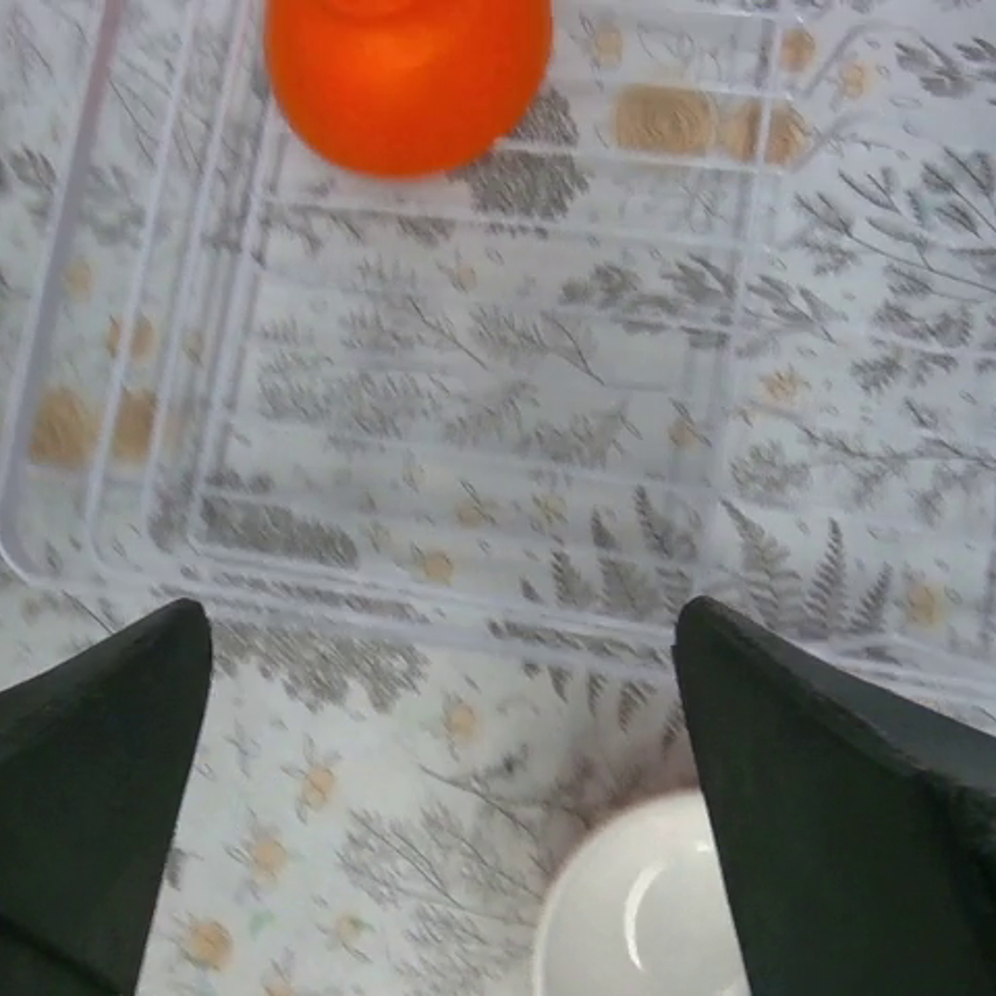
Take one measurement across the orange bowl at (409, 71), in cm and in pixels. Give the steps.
Real size ≈ 10.1 cm
Edges: (272, 89), (538, 89)
Size in the image = 538 - 272 = 266 px
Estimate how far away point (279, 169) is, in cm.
38.1
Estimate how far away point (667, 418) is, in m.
0.351
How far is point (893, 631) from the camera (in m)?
0.333
